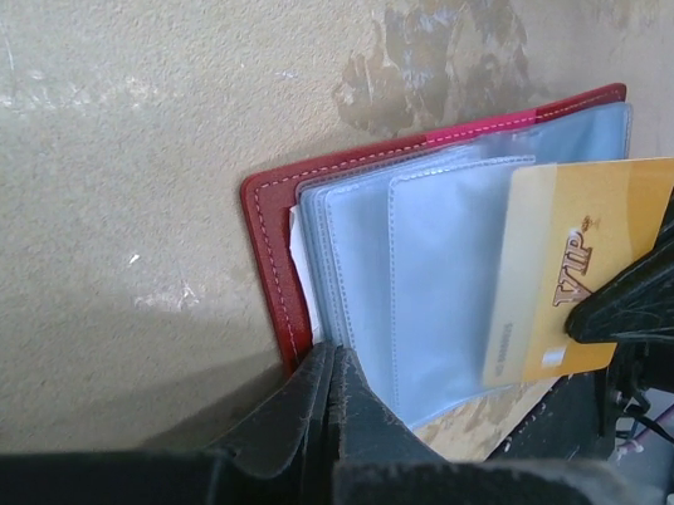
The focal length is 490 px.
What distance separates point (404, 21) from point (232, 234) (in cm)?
9.4

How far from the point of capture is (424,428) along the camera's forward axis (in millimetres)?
202

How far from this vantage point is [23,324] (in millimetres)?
96

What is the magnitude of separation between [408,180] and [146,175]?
0.068 metres

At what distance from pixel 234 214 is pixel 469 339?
8.9cm

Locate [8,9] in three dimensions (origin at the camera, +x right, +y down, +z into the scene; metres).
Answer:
(-0.057, -0.042, 0.090)

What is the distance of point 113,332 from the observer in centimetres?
10.8

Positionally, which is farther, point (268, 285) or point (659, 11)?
point (659, 11)

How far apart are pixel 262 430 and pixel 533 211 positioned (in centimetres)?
10.0

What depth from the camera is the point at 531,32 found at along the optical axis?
0.224 meters

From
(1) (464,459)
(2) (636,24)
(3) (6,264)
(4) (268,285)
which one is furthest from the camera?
(2) (636,24)

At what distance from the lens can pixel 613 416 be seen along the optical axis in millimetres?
376

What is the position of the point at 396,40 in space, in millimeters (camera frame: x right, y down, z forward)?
(20, -69, 161)

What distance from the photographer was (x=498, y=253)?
6.15 inches

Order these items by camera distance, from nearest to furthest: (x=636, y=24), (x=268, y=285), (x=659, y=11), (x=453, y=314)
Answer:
(x=268, y=285) < (x=453, y=314) < (x=636, y=24) < (x=659, y=11)

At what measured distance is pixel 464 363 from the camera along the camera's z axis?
165 mm

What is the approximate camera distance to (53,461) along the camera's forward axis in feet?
0.107

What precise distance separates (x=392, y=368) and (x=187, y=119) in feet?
0.303

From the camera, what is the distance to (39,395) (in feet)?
0.325

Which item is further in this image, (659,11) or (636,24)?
(659,11)

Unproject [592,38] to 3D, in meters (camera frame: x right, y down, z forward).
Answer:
(0.146, -0.123, 0.277)

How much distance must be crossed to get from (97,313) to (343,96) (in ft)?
0.296

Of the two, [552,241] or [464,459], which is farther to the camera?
[464,459]
